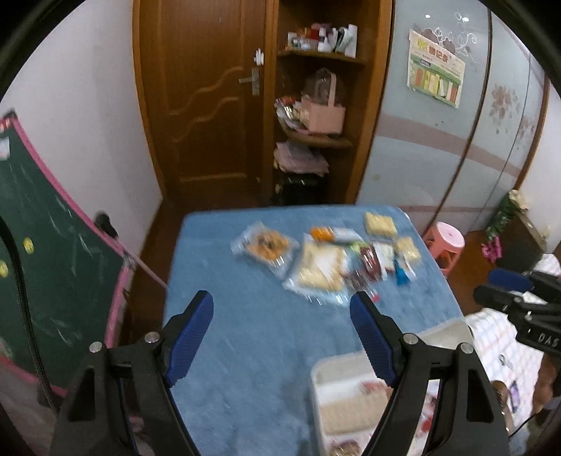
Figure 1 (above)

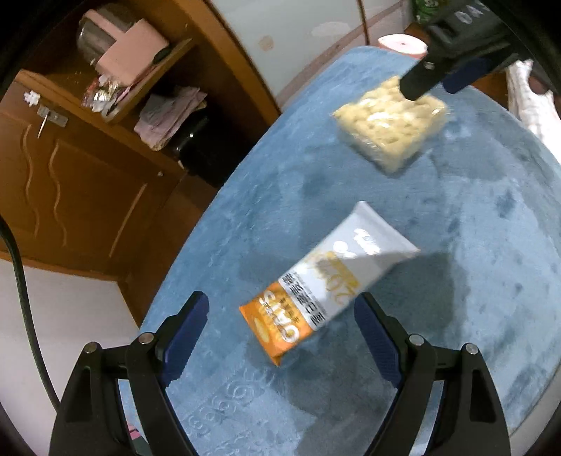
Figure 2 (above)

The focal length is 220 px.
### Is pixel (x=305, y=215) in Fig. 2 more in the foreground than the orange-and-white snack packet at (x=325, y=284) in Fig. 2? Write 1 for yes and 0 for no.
0

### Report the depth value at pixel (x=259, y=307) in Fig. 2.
Estimated at 148 millimeters.

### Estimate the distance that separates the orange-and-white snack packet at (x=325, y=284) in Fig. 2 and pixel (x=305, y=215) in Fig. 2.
About 59 millimeters, straight-line.

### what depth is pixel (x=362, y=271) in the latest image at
Close to 124 millimeters.

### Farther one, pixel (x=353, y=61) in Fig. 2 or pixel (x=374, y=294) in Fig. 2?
Pixel (x=353, y=61) in Fig. 2 is the farther one.

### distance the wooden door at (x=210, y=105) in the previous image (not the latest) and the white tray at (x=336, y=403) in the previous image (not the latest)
About 1532 millimeters.

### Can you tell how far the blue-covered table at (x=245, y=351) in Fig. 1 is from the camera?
Approximately 325 millimeters.

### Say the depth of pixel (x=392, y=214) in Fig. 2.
It's roughly 142 millimeters from the lens.

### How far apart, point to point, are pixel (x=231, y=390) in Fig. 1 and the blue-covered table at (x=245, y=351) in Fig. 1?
I get 75 millimeters.

